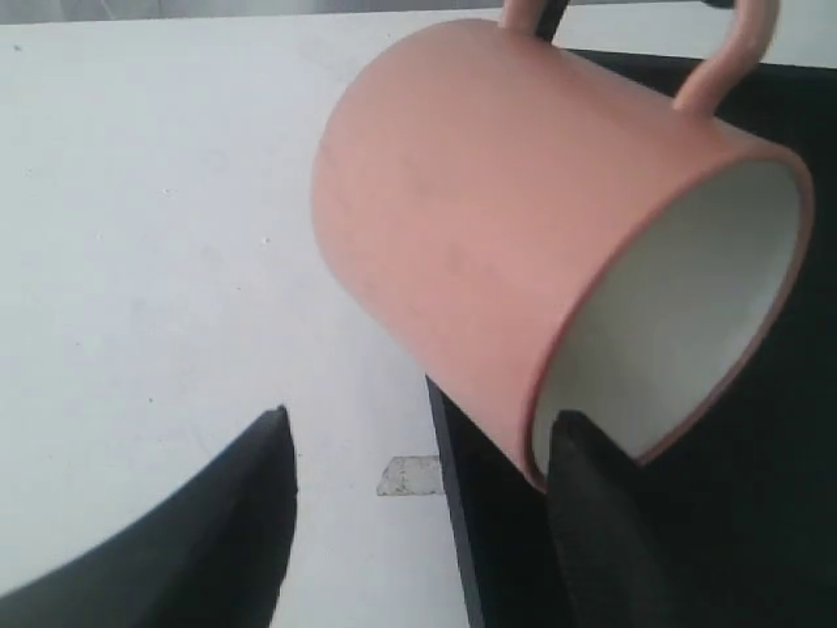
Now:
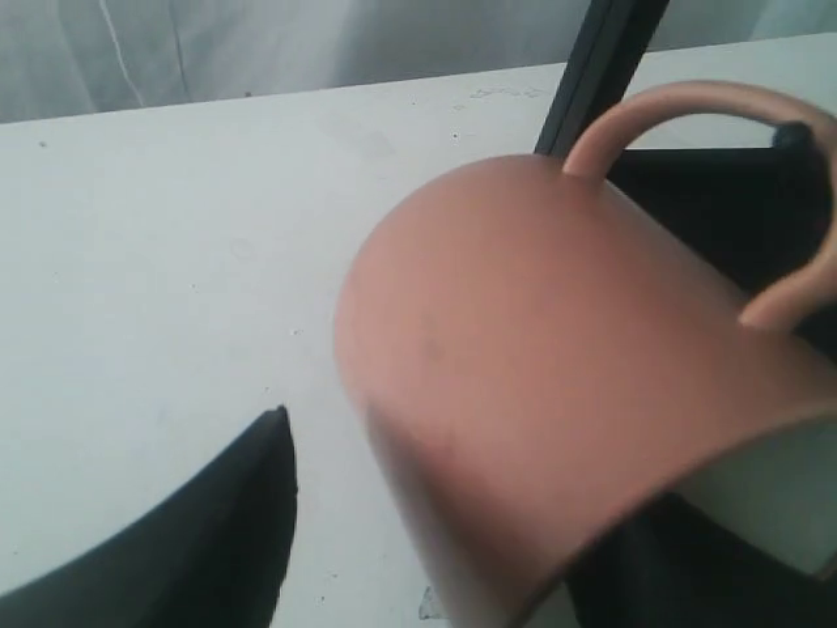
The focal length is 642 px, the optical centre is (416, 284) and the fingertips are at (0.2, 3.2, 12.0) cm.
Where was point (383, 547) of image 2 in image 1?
[353, 432]
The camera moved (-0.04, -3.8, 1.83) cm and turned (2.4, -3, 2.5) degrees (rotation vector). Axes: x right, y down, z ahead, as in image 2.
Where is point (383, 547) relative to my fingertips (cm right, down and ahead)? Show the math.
Match in image 1: (353, 432)
Lens distortion: small
Without the rotation = (353, 432) rotated by (-2.4, 3, -2.5) degrees = (393, 462)
Shift in y = 462 − 547 = -85 px
Pixels from centre = 462 − 284 = 178 px
Depth = (focal length × move down − pixels from centre × move ahead) ÷ shift = (642 × (-3.8) − 178 × 1.83) ÷ (-85) = (-2439.6 − 325.74) ÷ (-85) = -2765.34 ÷ (-85) = 32.5 cm
Right of the camera ≈ -1.6 cm
Down from the camera ≈ 13.2 cm
Offset = (right, down, depth) − fingertips = (-1.6, 13.2, 32.5) − (0.2, 3.2, 12.0) = (-1.8, 10.0, 20.5) cm
If I closed now, would that point be between the fingertips? no
